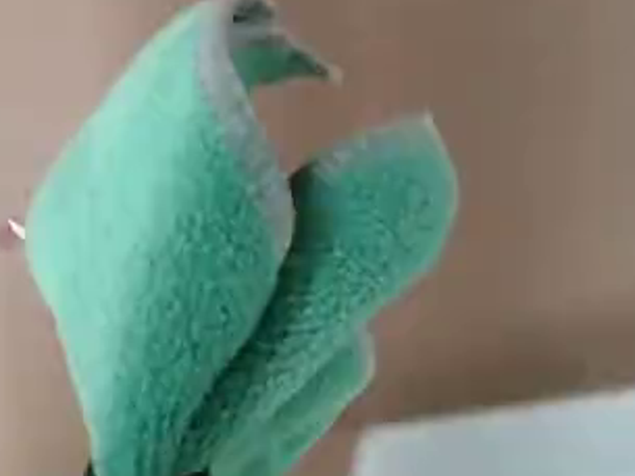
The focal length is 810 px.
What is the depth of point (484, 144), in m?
0.383
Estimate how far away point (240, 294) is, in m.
0.123
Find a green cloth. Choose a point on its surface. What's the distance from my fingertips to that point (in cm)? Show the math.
Where the fingertips would meet: pixel (160, 445), depth ≈ 15.6 cm
Green cloth: pixel (211, 281), depth ≈ 12.2 cm
Ahead = object depth − fingertip depth = 12.2 − 15.6 = -3.4 cm
Right of the fingertips ≈ 0.9 cm
Down from the fingertips ≈ -3.6 cm
Total distance = √(ahead² + right² + down²) = √((-3.4)² + 0.9² + (-3.6)²) = 5.0 cm
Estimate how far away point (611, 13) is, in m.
0.358
